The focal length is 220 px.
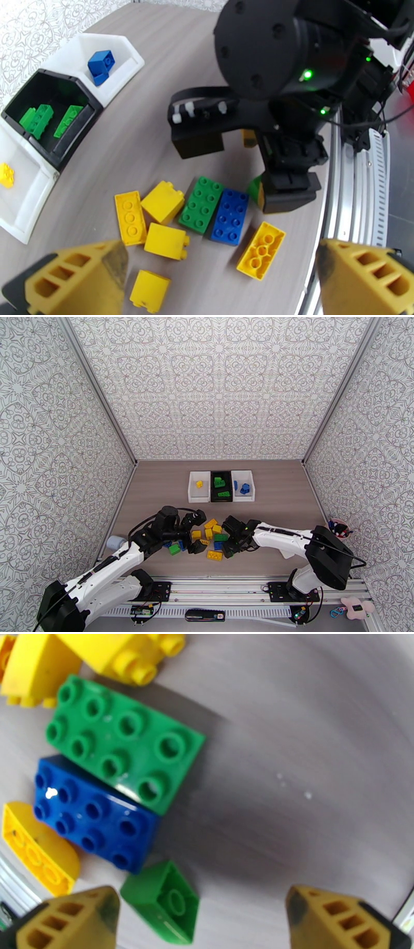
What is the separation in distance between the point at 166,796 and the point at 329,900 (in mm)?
79

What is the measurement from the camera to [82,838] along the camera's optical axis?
0.261ft

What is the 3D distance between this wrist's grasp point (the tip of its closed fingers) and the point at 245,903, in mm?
29

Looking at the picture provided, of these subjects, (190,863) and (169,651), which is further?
(190,863)

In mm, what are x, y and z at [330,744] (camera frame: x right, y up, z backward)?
(54, 21, -82)

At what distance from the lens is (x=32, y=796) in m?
0.10

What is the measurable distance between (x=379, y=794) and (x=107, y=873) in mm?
158

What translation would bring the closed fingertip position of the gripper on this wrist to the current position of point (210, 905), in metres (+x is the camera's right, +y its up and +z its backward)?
(0.000, -0.013, -0.020)

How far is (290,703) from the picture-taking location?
3.11 inches

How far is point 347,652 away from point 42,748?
16.9 centimetres

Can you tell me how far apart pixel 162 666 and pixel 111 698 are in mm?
28

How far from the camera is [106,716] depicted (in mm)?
67

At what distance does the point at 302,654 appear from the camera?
72 millimetres

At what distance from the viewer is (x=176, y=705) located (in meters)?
0.08

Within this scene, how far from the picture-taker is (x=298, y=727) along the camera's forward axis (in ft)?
0.27

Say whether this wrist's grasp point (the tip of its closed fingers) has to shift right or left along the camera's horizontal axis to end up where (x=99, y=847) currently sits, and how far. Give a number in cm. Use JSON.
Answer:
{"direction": "left", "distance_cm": 4.6}

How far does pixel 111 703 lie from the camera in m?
0.07

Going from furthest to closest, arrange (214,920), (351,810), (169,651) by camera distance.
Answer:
(214,920) → (351,810) → (169,651)

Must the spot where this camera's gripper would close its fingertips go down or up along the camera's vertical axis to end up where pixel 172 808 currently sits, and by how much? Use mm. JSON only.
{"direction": "up", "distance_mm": 42}

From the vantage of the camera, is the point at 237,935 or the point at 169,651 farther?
the point at 237,935

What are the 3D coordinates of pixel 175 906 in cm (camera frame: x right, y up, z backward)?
(-1.4, -5.3, -9.1)

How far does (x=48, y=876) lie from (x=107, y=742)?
89 mm

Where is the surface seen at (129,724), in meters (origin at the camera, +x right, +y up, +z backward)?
(-0.026, 0.023, -0.068)

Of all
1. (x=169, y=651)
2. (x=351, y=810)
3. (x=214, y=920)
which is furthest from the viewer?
(x=214, y=920)

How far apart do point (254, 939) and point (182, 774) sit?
12.2 cm

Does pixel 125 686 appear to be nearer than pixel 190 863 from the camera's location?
Yes

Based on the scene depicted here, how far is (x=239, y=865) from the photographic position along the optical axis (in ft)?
0.33
